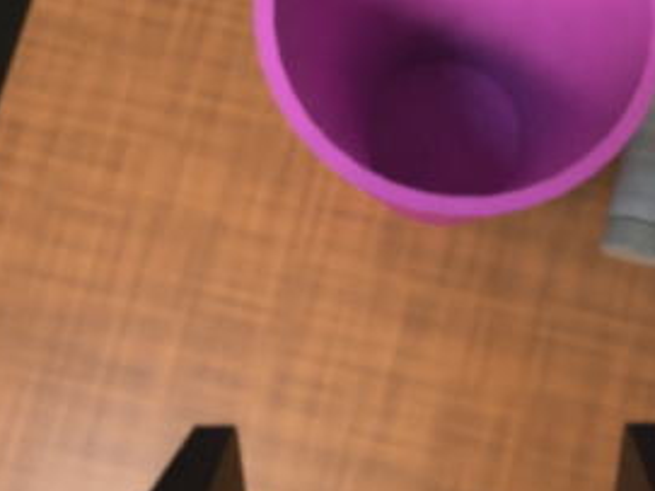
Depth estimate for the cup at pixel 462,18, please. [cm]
It's 19.4 centimetres away.
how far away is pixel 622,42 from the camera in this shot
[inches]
Its depth is about 5.5 inches.
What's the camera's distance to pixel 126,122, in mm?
I'd estimate 231 millimetres.
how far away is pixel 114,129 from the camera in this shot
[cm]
It's 23.2 centimetres away.
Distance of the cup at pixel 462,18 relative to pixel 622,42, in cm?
Estimated: 6.1 centimetres.
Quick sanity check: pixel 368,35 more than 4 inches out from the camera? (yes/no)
yes
